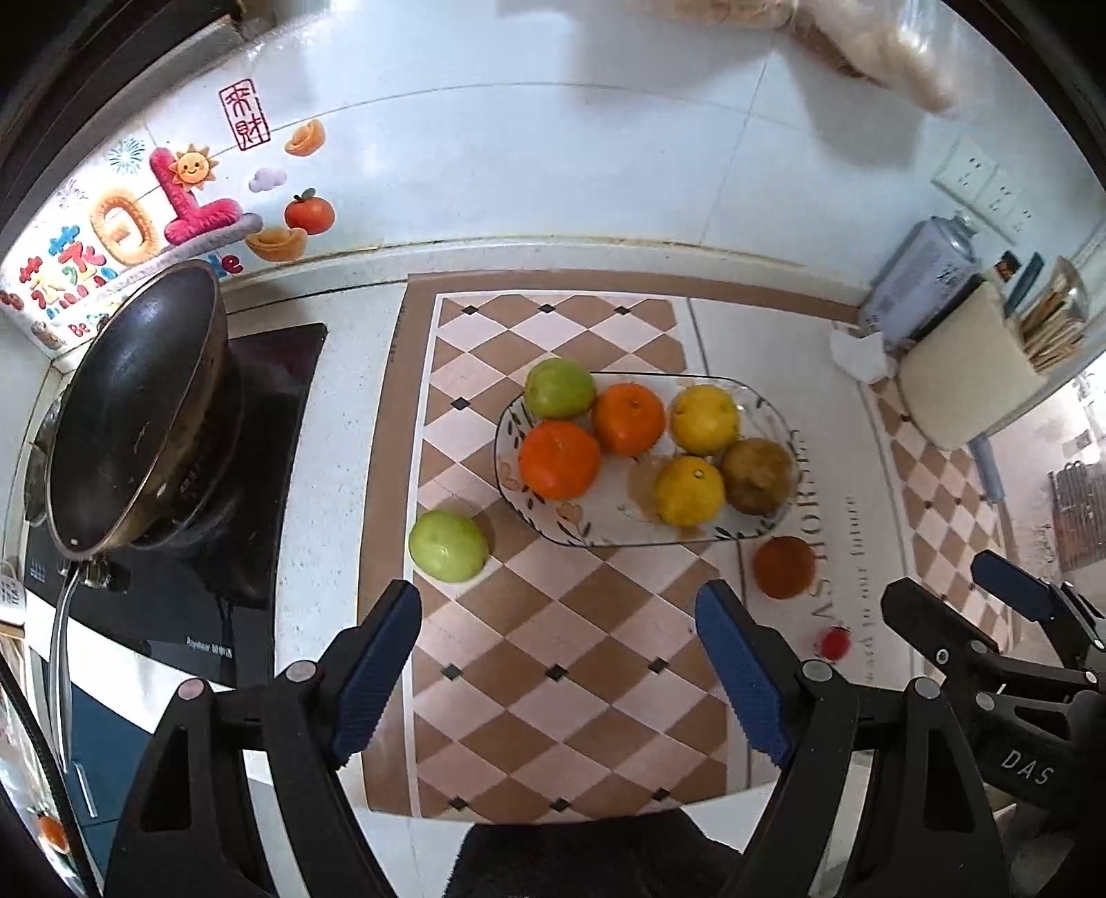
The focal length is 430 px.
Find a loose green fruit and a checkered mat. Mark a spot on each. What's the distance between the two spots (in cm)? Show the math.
Loose green fruit: pixel (447, 544), depth ≈ 28.8 cm
Checkered mat: pixel (553, 691), depth ≈ 30.1 cm
Offset in the image plane ≈ 14.2 cm
Depth offset = 30.1 - 28.8 = 1.3 cm
Straight-line distance = √(offset in the image plane² + depth offset²) = √(14.2² + 1.3²) = 14.3 cm
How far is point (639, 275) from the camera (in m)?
0.458
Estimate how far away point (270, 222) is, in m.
0.333
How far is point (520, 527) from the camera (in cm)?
34.8
